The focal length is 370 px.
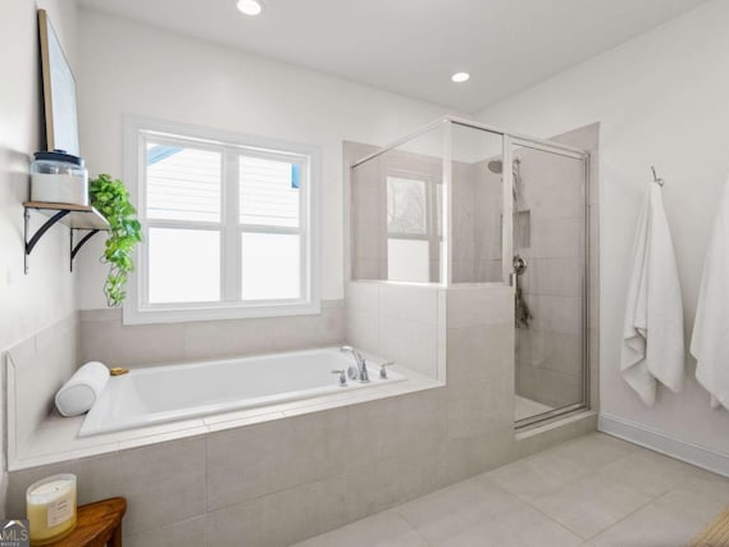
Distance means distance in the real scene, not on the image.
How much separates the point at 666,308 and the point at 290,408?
7.41 ft

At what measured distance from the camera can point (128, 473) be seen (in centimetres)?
136

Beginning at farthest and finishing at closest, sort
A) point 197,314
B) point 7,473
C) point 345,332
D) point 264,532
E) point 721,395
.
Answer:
1. point 345,332
2. point 197,314
3. point 721,395
4. point 264,532
5. point 7,473

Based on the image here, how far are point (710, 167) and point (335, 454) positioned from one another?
262 centimetres

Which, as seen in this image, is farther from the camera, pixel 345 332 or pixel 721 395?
pixel 345 332

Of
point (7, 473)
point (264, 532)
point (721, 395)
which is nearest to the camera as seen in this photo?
point (7, 473)

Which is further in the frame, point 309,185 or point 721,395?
point 309,185

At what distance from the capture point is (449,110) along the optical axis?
143 inches

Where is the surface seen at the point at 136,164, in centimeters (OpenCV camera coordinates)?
(-145, -69, 235)

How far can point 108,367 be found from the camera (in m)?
2.30

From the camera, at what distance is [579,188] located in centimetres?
279

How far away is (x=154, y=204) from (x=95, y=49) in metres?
0.95

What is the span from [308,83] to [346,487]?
2.77 metres

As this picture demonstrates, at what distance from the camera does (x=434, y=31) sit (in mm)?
2486

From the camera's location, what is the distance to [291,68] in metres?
2.84

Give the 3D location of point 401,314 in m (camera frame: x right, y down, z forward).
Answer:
(0.24, 0.27, 2.45)

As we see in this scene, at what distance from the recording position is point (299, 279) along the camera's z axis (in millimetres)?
2977

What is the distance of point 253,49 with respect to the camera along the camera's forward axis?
2.64 metres

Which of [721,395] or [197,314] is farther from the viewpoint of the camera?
[197,314]

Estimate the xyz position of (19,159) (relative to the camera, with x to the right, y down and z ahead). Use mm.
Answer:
(-1235, -409, 1313)

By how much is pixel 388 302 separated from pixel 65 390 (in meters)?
1.79

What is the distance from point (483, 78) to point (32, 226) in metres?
3.15

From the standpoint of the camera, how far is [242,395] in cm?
254
